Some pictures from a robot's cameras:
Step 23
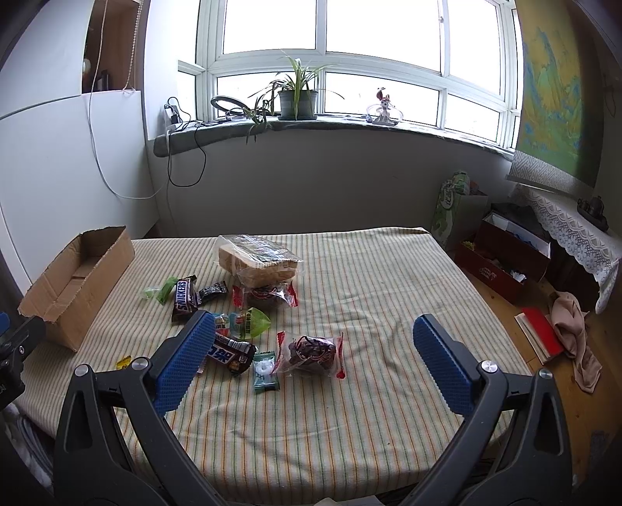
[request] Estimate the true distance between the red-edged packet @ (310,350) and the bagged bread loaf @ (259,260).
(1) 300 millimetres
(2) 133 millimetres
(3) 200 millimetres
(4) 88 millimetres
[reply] (2)
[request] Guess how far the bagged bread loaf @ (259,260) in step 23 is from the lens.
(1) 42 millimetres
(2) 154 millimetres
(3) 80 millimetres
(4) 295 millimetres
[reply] (4)
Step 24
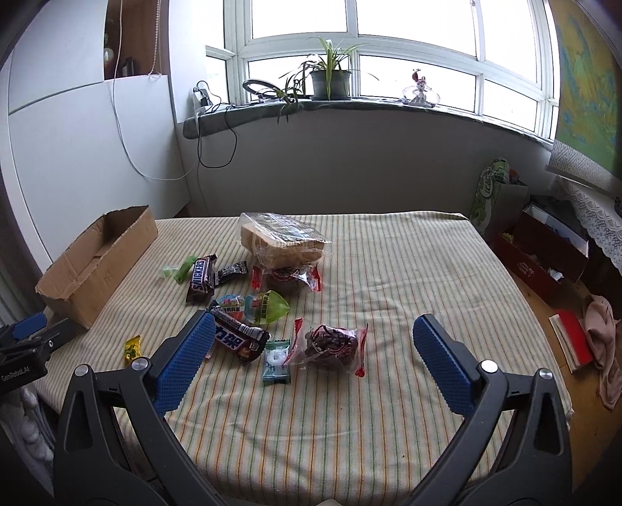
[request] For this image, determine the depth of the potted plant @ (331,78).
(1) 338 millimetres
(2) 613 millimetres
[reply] (2)
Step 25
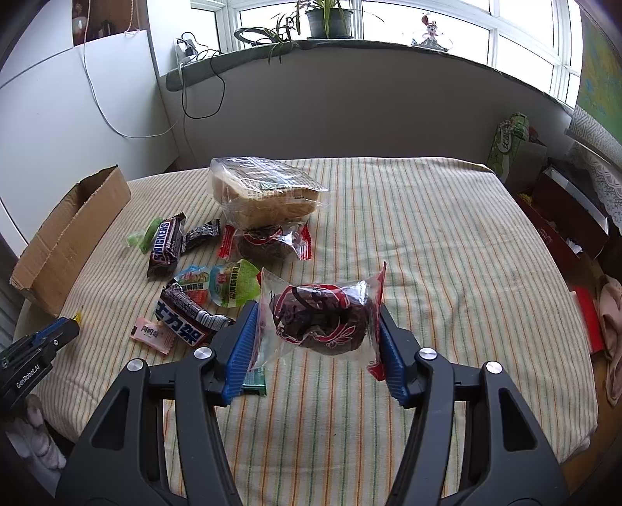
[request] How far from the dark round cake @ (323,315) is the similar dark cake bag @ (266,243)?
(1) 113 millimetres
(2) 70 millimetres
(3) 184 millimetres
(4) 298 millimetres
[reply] (1)
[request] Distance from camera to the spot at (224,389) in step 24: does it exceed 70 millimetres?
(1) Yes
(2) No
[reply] (1)
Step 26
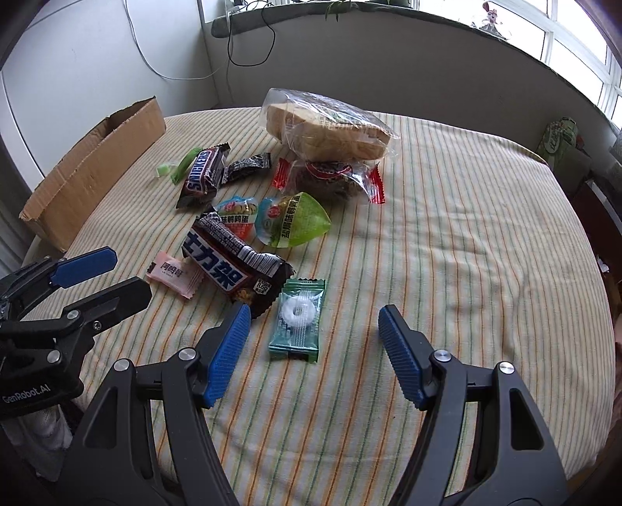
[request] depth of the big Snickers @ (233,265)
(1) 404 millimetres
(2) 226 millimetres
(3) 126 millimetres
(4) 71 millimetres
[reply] (3)
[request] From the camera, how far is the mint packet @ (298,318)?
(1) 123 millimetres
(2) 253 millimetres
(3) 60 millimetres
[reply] (1)
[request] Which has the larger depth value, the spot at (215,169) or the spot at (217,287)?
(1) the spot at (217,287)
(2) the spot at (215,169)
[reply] (2)
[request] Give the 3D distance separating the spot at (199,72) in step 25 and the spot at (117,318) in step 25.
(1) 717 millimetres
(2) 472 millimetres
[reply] (1)
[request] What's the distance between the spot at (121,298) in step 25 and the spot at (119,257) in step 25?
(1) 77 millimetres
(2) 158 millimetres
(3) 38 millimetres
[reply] (1)
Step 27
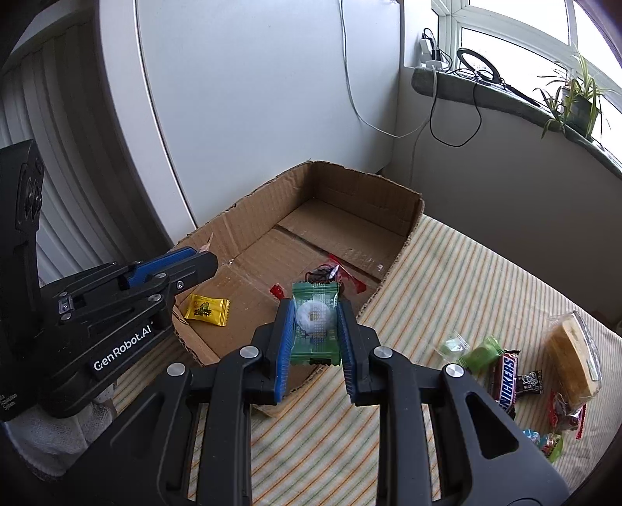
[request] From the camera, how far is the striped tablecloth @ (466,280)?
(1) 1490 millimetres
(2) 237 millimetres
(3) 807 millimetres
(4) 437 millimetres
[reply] (2)
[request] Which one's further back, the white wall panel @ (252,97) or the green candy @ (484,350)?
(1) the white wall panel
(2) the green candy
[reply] (1)
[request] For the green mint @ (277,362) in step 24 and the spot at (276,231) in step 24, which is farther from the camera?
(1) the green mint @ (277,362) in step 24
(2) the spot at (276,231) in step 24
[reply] (2)
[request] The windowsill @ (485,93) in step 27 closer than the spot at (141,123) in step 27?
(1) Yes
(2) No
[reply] (2)
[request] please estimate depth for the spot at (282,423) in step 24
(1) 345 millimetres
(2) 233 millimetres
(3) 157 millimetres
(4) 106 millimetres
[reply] (3)
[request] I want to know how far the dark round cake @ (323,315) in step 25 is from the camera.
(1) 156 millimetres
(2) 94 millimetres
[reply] (2)
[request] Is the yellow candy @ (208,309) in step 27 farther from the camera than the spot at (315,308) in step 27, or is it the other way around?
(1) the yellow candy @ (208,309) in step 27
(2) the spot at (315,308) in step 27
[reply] (1)
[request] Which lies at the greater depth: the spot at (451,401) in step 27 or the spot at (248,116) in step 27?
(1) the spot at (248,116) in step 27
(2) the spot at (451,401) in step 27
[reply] (1)
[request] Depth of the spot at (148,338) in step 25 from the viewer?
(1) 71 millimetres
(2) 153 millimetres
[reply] (2)
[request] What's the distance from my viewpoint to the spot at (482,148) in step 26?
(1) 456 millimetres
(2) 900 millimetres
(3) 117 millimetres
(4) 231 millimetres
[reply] (4)
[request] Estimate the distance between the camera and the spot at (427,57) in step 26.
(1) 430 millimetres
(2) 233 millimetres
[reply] (1)
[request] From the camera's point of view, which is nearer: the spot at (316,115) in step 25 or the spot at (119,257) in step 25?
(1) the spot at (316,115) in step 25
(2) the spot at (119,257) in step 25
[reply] (2)
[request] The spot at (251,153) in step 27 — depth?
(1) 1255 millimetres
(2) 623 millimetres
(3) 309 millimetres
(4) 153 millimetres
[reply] (3)
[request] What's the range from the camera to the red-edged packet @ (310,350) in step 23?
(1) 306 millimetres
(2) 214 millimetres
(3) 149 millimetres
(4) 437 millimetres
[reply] (2)
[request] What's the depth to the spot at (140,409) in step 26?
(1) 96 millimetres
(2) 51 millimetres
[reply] (2)
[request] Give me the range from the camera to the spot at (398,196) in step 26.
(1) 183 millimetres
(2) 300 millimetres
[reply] (1)
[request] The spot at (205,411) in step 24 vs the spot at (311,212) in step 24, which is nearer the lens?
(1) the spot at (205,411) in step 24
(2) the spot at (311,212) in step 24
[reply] (1)
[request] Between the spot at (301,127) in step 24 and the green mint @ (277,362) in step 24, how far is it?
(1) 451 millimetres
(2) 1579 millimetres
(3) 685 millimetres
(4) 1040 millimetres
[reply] (3)
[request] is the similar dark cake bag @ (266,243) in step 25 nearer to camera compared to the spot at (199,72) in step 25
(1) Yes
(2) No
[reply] (1)
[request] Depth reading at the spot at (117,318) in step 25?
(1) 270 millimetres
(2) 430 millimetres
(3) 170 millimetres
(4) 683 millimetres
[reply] (3)
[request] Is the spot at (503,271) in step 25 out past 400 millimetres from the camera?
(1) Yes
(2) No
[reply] (2)
